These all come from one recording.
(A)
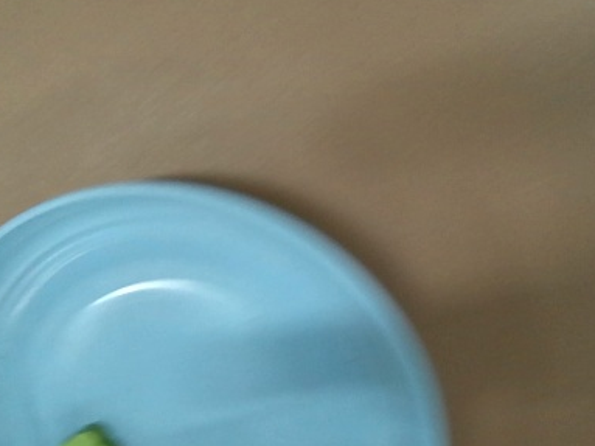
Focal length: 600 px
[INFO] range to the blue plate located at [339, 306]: 21.0cm
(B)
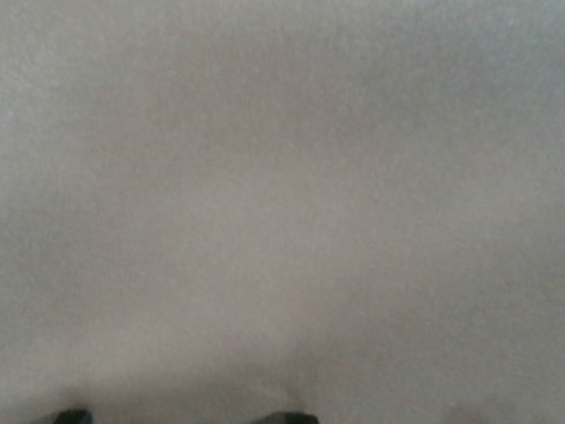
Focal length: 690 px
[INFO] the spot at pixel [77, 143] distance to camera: 14.1cm
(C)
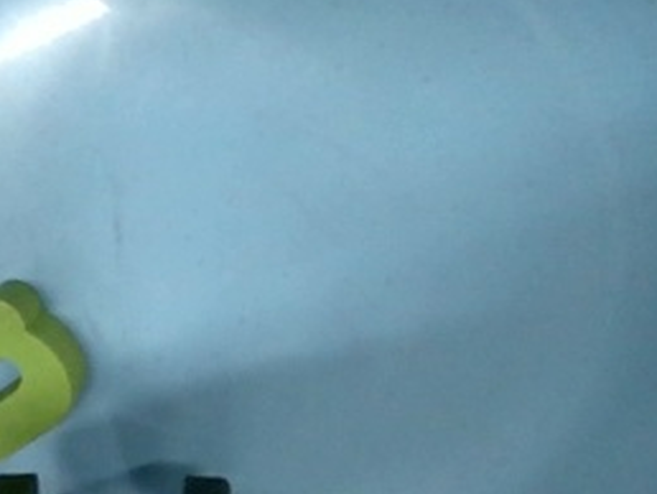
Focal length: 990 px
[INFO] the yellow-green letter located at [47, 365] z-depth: 15.1cm
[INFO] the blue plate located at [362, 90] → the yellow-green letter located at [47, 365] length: 6.4cm
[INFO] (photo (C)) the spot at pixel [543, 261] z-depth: 15.6cm
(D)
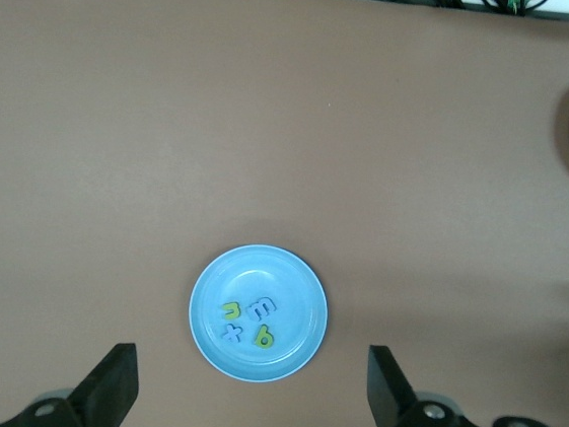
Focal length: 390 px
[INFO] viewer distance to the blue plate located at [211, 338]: 57.9cm
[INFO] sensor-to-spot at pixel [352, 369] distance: 58.9cm
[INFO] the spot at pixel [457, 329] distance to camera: 59.4cm
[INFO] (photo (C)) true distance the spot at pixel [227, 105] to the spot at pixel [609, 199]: 5.8cm
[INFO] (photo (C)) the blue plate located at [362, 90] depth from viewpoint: 14.7cm
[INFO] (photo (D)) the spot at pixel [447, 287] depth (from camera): 59.6cm
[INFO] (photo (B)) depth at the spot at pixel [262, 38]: 14.3cm
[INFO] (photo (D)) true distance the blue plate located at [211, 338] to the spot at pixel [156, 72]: 41.1cm
